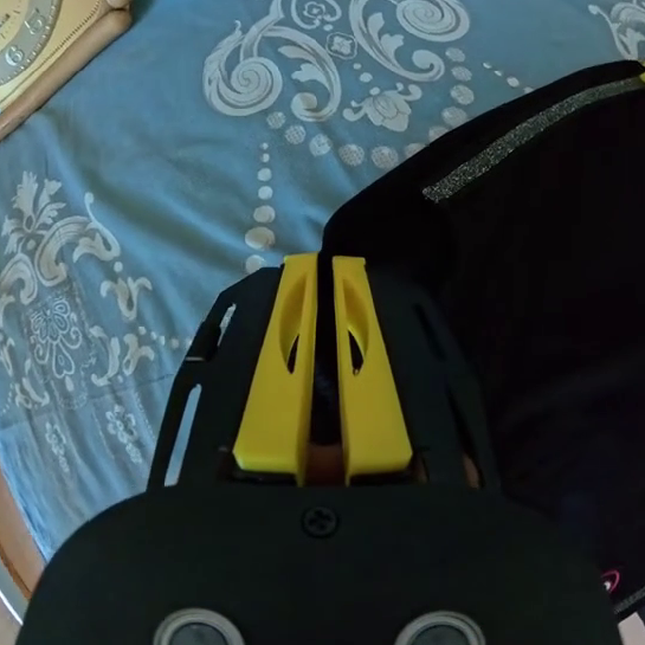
> Given 190 mm, is the point at [233, 139] nearer the camera than that? True or false?
false
> Does the camera see the point at [417, 25] at a greater distance than the point at [103, 297]? True or false?
false
> checking depth order, the point at [537, 14] or the point at [63, 376] nearer the camera?
the point at [537, 14]
> How far away does the point at [197, 259] sit from the point where this was shot?
325 mm
> Report the depth value at the point at [163, 221].
330 mm
> Estimate the real-world distance between the point at [233, 139] and the point at [103, 297].
244 mm
